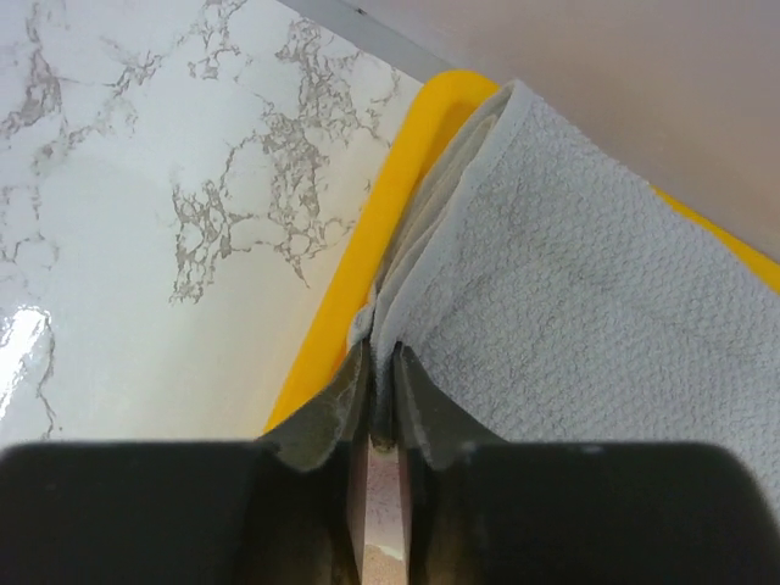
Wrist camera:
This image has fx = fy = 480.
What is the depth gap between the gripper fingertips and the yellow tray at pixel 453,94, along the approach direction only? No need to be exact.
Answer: 3 inches.
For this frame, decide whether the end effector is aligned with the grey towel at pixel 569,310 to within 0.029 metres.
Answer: No.
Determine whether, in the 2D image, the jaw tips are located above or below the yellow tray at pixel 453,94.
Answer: The jaw tips appear below the yellow tray at pixel 453,94 in the 2D image.
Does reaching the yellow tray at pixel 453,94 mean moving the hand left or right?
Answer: Right.
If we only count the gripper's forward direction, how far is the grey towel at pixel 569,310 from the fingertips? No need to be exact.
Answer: 1 inch.
